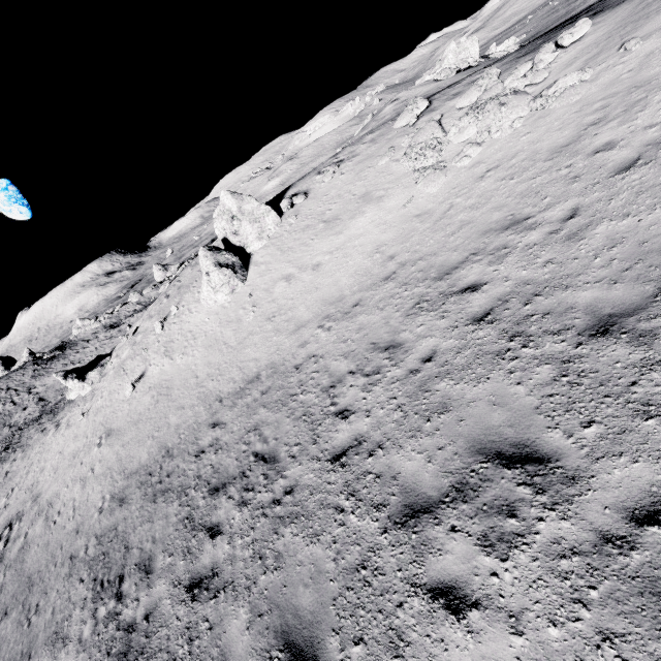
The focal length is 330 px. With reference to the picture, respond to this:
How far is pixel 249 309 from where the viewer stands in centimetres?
1567

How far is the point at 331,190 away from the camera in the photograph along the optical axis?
17.3 metres

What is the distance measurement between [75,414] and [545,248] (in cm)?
2817

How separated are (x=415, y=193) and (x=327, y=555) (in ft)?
39.0

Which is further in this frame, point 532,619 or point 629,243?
point 629,243

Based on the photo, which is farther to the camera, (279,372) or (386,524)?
(279,372)

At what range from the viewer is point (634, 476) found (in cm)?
364

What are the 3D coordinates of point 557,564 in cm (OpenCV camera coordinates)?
(247, 255, 361)

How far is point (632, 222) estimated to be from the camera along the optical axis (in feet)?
19.1

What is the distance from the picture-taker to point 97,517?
11.6 m

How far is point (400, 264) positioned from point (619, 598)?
8.74m

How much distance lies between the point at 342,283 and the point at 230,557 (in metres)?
8.85

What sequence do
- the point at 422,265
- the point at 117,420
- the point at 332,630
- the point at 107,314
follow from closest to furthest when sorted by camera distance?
the point at 332,630, the point at 422,265, the point at 117,420, the point at 107,314

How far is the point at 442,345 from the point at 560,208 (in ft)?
13.2

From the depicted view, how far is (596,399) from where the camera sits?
14.4 feet

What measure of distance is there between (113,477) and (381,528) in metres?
12.3

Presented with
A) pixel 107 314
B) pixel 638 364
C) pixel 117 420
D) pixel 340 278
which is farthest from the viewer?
pixel 107 314

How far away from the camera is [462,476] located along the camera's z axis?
4.95 metres

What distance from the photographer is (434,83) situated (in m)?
25.7

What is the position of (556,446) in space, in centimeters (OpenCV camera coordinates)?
(297, 153, 436)

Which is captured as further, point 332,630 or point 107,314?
point 107,314

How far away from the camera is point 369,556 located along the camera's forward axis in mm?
5129

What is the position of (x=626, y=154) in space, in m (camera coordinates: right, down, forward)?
(6.16, -3.67, 6.88)
